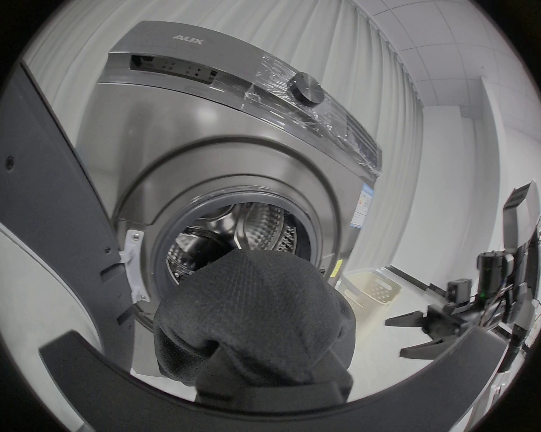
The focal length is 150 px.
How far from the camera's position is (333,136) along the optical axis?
0.223m

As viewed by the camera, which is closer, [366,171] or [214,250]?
[366,171]

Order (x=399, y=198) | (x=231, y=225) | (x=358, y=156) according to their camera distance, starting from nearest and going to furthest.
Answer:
(x=358, y=156) → (x=231, y=225) → (x=399, y=198)

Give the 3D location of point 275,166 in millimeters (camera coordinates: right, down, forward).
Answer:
(8, -74, 214)

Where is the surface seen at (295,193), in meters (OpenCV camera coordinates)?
(0.043, -0.038, 0.244)

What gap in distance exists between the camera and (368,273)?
2.533 ft

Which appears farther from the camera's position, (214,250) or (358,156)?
(214,250)

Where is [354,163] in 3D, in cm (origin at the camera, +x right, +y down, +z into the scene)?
(17.9, -11.0, 27.4)

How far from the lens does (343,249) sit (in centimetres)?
34.6

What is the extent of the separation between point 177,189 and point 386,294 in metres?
1.058

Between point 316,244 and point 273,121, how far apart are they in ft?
0.808

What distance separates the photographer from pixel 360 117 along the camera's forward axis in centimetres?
76.1

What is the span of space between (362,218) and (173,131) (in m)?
0.428

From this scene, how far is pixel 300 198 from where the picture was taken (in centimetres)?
25.1

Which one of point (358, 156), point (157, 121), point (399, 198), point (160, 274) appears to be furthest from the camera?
point (399, 198)

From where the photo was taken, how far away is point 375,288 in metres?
0.725

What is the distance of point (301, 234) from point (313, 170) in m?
0.131

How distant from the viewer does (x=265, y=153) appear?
19.9 cm

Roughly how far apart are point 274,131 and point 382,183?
1328mm

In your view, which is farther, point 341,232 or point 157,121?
point 341,232

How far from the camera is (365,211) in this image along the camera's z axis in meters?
0.345

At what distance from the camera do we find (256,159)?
0.199 metres

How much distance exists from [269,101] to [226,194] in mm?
139
